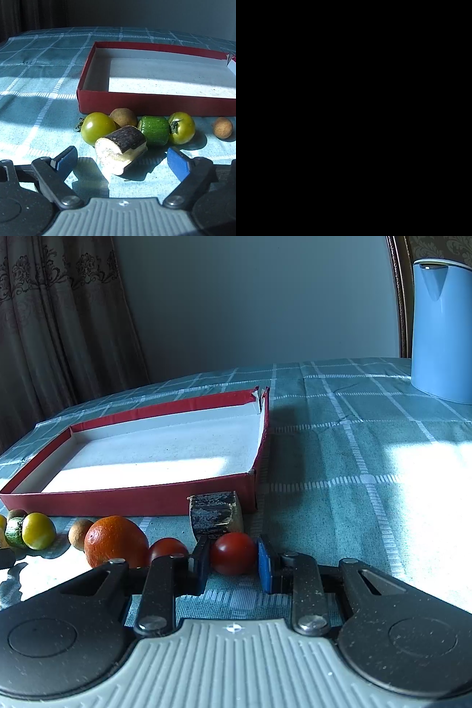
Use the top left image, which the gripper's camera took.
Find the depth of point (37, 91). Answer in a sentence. The depth is 25.8 cm.
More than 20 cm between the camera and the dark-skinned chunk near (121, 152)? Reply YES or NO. NO.
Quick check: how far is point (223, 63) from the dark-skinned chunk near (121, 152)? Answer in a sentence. It comes to 36.5 cm.
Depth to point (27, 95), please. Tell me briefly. Around 24.9 cm.
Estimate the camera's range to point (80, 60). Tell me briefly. Estimated at 34.6 cm.
